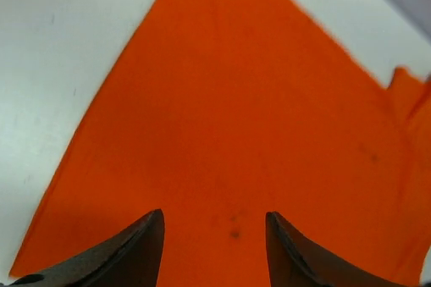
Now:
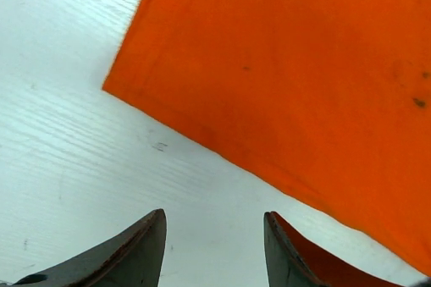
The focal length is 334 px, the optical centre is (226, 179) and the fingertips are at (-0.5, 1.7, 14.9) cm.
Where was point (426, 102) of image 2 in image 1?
[239, 234]
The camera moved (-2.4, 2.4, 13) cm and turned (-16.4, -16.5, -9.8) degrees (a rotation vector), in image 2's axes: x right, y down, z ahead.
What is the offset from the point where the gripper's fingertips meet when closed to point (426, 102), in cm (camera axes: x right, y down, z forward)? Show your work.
In image 1: (239, 234)
Lens distortion: small
Corrected for the turn = (239, 234) rotated by (16.4, 16.5, 9.8) degrees = (337, 148)
Shift in x = 337 − 426 = -89 px
Pixels from centre = 337 − 226 = 111 px
Depth = (focal length × move right − pixels from centre × move ahead) ÷ shift = (334 × (-2.4) − 111 × 13) ÷ (-89) = (-801.6 − 1443) ÷ (-89) = -2244.6 ÷ (-89) = 25.2 cm
Right of the camera = (x − centre x) × depth ÷ focal length = (426 − 226) × 25.2 ÷ 334 = 15.1 cm
Down from the camera = (y − centre y) × depth ÷ focal length = (102 − 179) × 25.2 ÷ 334 = -5.8 cm
Offset = (right, down, depth) − fingertips = (15.1, -5.8, 25.2) − (-0.5, 1.7, 14.9) = (15.6, -7.5, 10.3) cm
Would closing now pinch that exact spot? no
